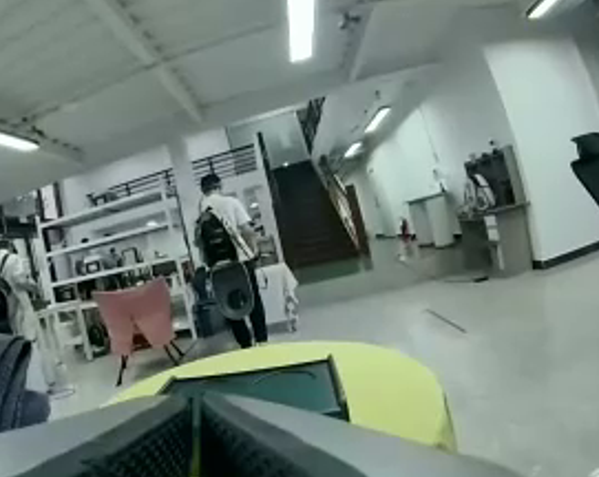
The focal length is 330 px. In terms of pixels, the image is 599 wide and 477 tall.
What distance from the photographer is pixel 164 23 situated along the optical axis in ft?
7.649

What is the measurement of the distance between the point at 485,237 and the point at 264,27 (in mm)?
3398

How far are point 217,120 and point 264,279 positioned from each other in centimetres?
226.6

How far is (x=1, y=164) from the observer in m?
3.324

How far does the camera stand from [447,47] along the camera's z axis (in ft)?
13.234

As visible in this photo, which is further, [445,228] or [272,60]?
[445,228]

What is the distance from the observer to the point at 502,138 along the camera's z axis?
363.5 centimetres

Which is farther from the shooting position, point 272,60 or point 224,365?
point 272,60

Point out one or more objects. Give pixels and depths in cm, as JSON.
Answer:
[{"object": "box", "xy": [259, 383], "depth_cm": 44.4}, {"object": "table", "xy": [385, 398], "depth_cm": 49.3}]

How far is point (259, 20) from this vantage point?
2776mm

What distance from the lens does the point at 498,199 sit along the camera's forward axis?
3.777 metres

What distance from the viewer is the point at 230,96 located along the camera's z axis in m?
4.148

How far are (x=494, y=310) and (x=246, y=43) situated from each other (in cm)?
329.6

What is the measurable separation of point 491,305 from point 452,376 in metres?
1.264

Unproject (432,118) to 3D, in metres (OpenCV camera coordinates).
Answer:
(2.028, -1.751, 4.953)

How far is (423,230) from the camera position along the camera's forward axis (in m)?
5.342

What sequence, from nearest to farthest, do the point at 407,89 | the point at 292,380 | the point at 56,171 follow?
the point at 292,380, the point at 56,171, the point at 407,89

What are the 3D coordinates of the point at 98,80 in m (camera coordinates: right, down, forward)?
(-1.915, -1.615, 2.718)
